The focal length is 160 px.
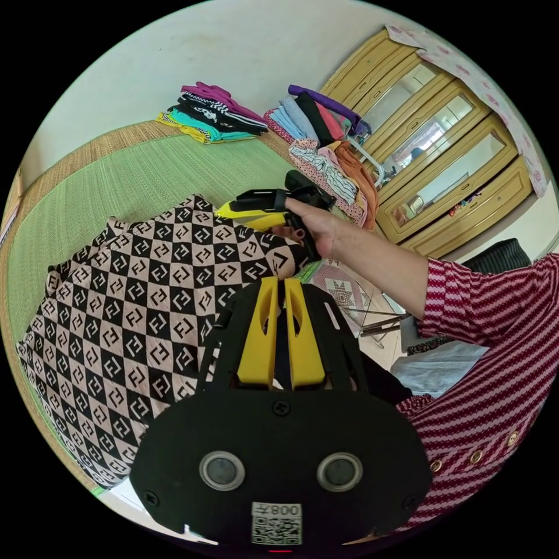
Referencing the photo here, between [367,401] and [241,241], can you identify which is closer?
[367,401]

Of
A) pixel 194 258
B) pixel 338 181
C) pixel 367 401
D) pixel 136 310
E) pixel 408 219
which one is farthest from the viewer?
pixel 408 219

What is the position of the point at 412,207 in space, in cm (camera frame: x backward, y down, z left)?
(-105.9, -67.0, -114.5)

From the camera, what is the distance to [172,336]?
0.170m

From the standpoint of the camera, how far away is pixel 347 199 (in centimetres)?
67.5

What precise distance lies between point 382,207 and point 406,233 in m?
0.333

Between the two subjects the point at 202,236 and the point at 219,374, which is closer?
the point at 219,374

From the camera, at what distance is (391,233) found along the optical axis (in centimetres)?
131.5

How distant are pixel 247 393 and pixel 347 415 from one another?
3.7cm

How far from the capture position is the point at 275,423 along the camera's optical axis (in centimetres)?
4.2

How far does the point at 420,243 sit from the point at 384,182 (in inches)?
24.57

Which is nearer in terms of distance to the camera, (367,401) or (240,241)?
(367,401)

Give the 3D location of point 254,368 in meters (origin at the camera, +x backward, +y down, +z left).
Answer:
(-0.065, 0.037, 0.012)

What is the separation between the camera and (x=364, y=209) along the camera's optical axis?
0.759m

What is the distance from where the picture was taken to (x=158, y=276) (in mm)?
195

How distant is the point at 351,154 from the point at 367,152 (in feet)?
0.821

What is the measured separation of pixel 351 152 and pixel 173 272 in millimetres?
1436

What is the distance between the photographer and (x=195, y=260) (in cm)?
22.5

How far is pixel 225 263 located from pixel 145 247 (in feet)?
0.456

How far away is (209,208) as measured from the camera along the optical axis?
10.93 inches

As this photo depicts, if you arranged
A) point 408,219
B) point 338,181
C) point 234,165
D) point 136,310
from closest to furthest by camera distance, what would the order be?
point 136,310
point 234,165
point 338,181
point 408,219

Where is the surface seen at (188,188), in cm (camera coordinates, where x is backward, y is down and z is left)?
(-31.3, -23.0, 22.5)

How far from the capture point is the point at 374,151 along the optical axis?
95.0 cm
